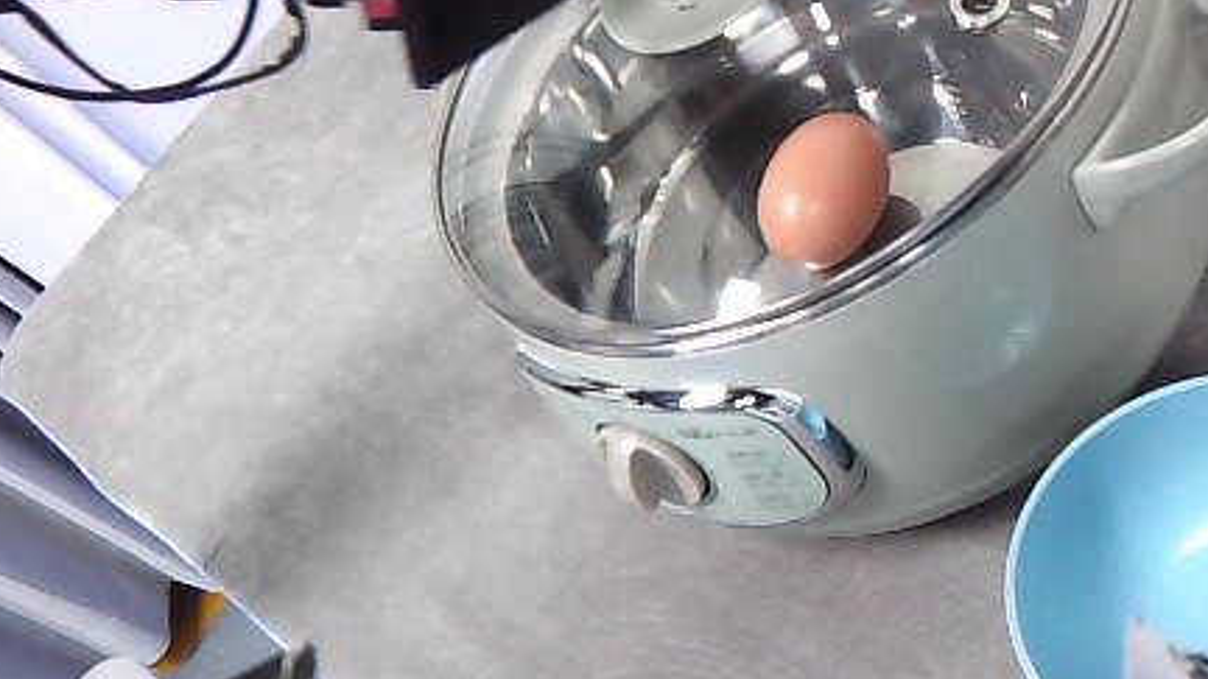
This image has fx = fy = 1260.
would the brown egg be more than 100 millimeters across no
I'm wondering how far the brown egg seen at (826, 188) is from the steamer seen at (940, 325). approx. 103 millimeters
distance from camera to the steamer? approx. 338 millimeters
